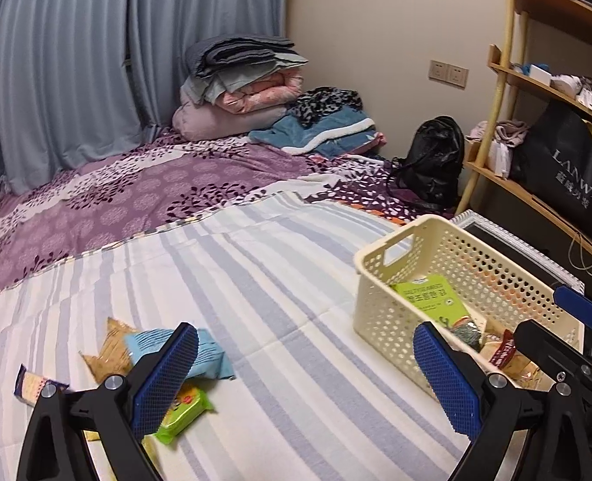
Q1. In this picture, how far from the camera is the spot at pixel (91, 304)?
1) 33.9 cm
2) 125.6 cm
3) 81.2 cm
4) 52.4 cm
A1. 1)

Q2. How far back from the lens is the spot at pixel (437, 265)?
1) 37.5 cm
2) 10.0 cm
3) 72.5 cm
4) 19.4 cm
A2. 1)

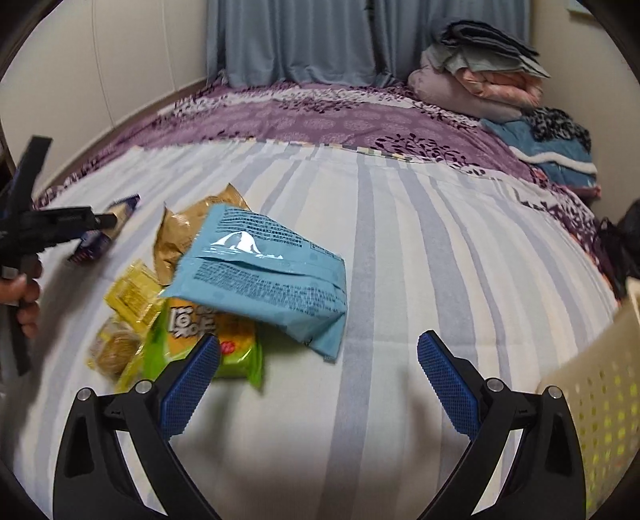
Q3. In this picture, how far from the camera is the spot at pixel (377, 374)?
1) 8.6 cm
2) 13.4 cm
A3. 2)

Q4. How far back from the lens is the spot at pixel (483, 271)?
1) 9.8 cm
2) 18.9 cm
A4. 2)

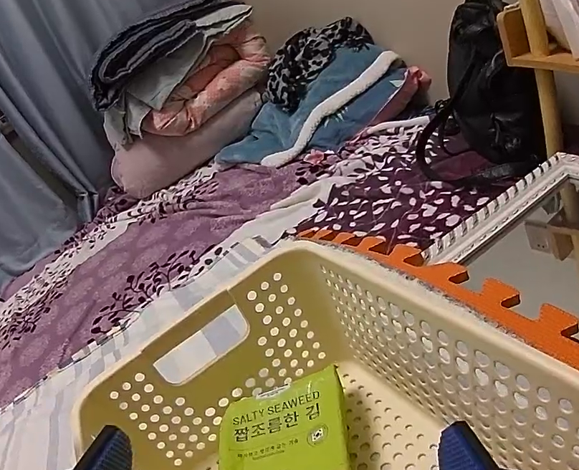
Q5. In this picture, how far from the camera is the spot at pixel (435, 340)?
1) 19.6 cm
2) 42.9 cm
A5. 1)

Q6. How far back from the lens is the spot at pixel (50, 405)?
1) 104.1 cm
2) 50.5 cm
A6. 2)

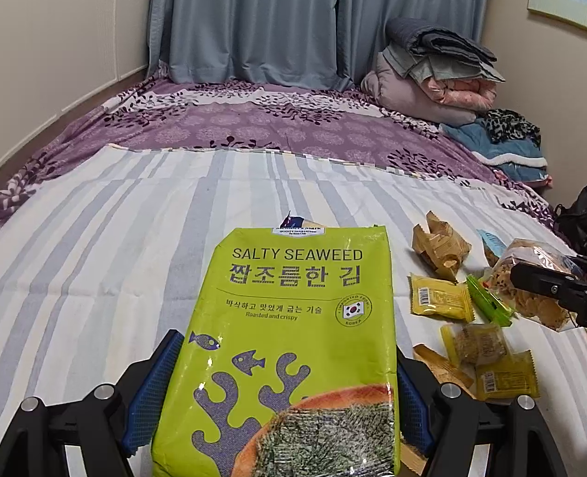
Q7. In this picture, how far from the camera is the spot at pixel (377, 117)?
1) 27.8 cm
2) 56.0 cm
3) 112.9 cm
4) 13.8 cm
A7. 3)

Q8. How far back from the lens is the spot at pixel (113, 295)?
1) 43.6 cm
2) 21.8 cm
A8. 2)

